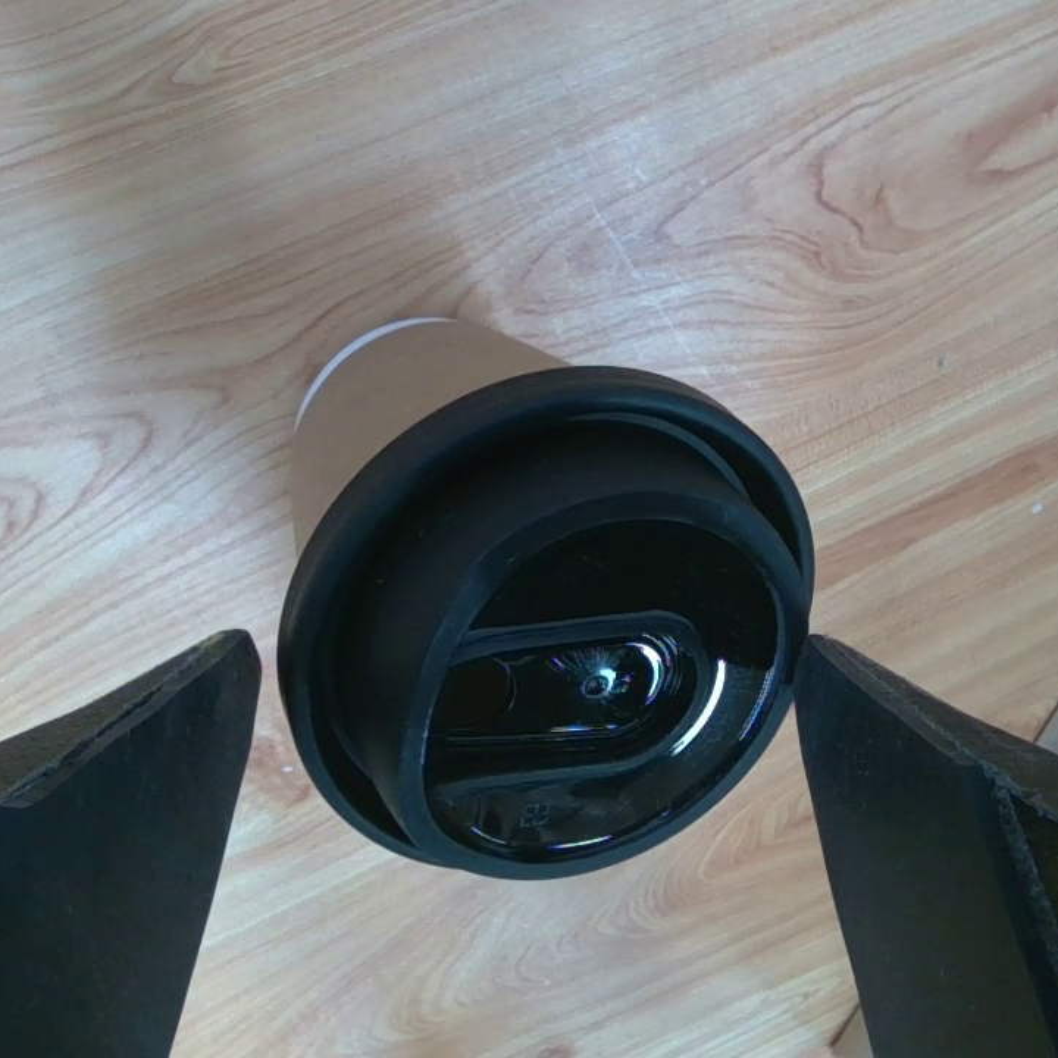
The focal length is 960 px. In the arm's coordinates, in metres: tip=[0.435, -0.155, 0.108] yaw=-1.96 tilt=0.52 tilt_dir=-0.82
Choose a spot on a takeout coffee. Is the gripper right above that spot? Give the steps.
Takeout coffee: pixel (547, 628)
Where the gripper would land: (524, 659)
Error right in the picture ≈ -0.001 m
Error up in the picture ≈ 0.017 m
Picture right, in the arm's axes = (cos(yaw), sin(yaw)) = (cos(-1.96), sin(-1.96)) = (-0.379, -0.925)
Picture up, in the arm's axes = (-sin(yaw), cos(yaw)) = (0.925, -0.379)
Move = error right × picture right + error up × picture up = -0.001 × (-0.379, -0.925) + 0.017 × (0.925, -0.379) = (0.016, -0.006) m
Target = tip + move = (0.435, -0.155) + (0.016, -0.006) = (0.451, -0.161) m
Distance to move = √(0.016² + (-0.006)²) = 0.017 m
Lined up (within 0.02 m)? 0.017 < 0.02, so yes
